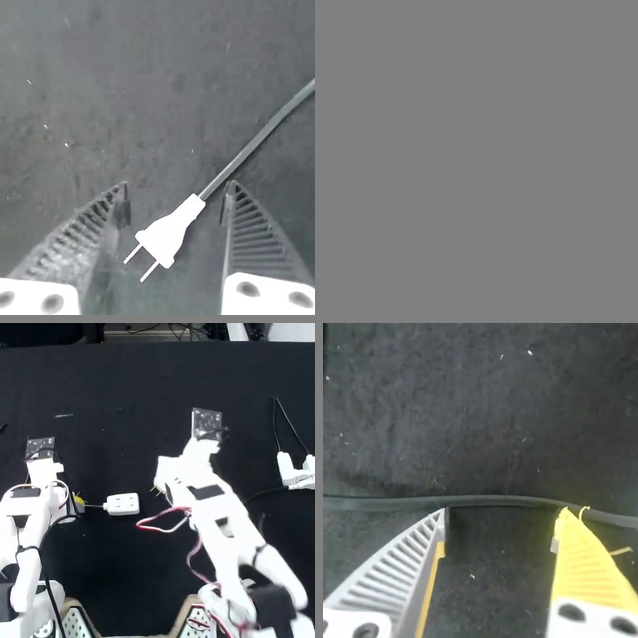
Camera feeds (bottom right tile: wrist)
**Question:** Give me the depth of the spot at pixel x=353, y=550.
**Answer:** 12.3 cm.

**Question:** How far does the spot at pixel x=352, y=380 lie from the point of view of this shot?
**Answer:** 10.7 cm.

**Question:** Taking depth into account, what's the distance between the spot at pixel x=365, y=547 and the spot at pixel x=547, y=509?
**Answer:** 7.6 cm.

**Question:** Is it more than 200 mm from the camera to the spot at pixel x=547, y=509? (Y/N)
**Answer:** N.

